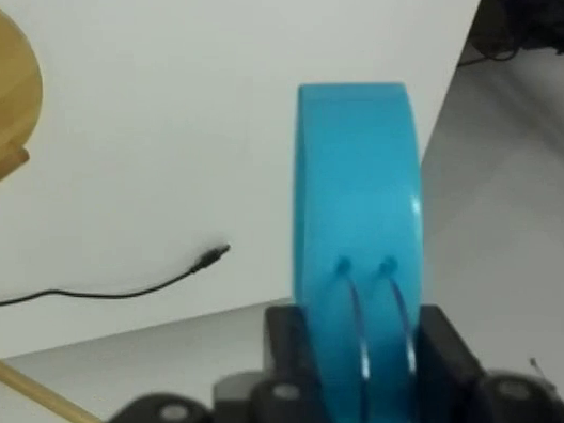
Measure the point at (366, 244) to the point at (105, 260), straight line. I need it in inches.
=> Approximately 21.7 inches.
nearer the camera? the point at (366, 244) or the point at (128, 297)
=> The point at (366, 244).
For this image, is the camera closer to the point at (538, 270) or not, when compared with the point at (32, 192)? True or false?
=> False.
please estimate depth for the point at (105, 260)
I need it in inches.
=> Approximately 27.0 inches.
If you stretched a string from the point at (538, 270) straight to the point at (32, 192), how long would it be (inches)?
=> Approximately 26.1 inches.
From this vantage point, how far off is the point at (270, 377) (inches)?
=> Approximately 5.2 inches.
